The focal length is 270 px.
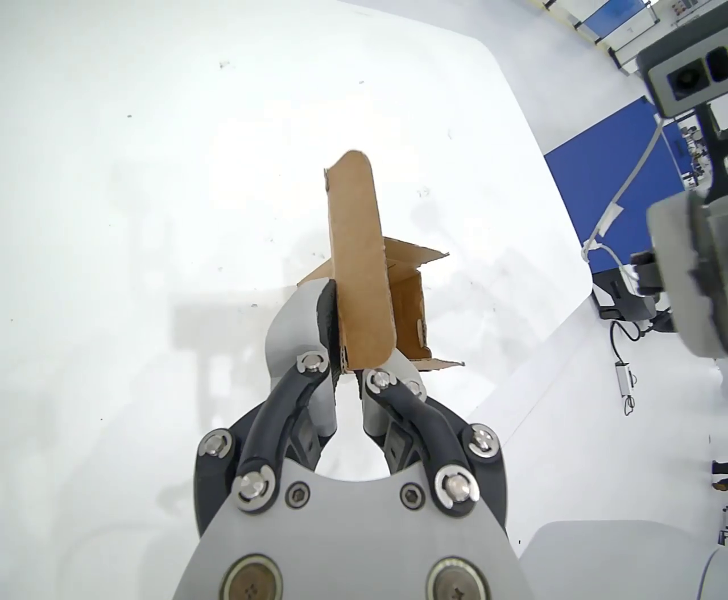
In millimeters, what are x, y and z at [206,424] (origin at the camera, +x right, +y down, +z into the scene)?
(-109, 87, 196)

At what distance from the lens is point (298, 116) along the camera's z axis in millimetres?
297

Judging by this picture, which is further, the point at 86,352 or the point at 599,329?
the point at 599,329

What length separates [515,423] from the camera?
1.372 metres

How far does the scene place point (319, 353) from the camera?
0.299 ft

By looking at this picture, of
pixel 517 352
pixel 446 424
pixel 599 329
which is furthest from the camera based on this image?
pixel 599 329

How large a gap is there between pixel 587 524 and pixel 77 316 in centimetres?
57.2

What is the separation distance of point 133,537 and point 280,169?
31.7cm

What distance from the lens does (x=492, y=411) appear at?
1313mm

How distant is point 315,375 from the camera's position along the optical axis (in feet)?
0.280

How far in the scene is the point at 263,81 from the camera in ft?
0.930

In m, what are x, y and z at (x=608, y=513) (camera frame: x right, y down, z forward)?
(1.694, 1.380, 1.624)

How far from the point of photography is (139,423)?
0.579 feet

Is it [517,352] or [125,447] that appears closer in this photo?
[125,447]

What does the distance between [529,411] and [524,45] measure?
3536 millimetres

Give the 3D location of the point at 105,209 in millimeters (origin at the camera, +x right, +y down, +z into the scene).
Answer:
(-188, -73, 194)

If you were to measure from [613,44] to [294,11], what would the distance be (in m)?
6.522

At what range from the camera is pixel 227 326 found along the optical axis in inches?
8.64

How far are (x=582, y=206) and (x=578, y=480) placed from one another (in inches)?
61.80

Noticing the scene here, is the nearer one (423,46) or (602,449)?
(423,46)

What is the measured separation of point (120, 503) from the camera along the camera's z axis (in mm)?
160

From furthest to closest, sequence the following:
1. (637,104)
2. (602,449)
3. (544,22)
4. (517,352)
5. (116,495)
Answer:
(544,22) → (602,449) → (637,104) → (517,352) → (116,495)

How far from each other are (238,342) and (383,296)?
0.171m
